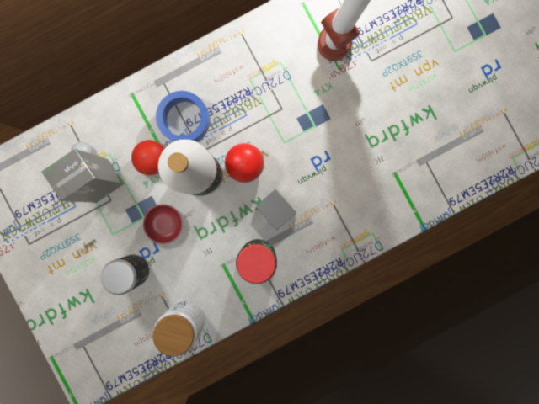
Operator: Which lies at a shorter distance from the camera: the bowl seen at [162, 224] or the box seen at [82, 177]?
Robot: box
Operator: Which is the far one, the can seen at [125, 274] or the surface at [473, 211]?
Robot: surface at [473, 211]
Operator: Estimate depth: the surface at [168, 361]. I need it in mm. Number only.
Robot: 1149
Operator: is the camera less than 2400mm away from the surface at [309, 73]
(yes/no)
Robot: Yes
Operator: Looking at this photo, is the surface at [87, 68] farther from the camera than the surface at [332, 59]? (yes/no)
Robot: Yes
